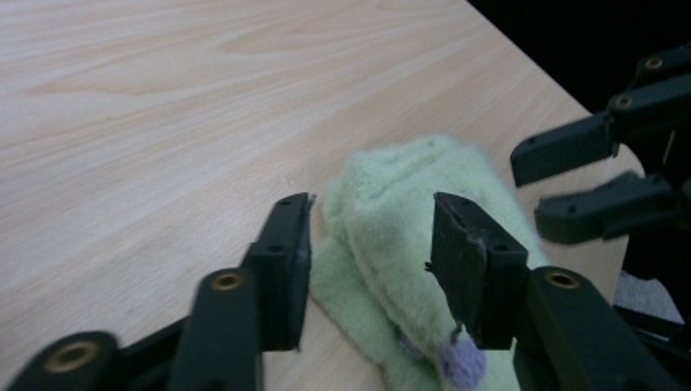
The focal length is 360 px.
How far back from the lens is point (139, 64), in cm?

16.3 centimetres.

Can you tell how far point (193, 269) is from the camera, in cm?

12.8 centimetres.

In terms of distance to the camera, which is greater: point (268, 157) or point (680, 207)?

Point (268, 157).

